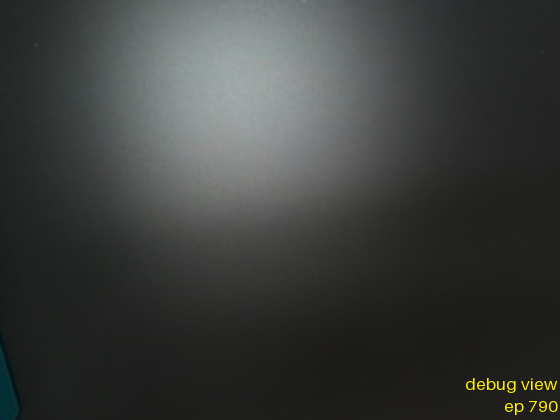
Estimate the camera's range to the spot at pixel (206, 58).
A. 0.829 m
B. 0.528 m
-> B
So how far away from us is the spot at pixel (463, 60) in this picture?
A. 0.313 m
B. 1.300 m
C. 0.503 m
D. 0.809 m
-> C
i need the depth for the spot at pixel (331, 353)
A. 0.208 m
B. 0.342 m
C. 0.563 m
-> C
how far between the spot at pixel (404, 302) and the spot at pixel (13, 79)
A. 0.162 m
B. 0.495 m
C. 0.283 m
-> C
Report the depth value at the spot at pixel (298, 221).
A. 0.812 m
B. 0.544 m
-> B
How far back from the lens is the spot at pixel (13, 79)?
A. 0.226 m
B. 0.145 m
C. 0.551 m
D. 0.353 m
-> C
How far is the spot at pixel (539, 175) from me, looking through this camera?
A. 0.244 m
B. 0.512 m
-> B
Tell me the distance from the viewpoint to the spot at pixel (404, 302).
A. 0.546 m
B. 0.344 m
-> A
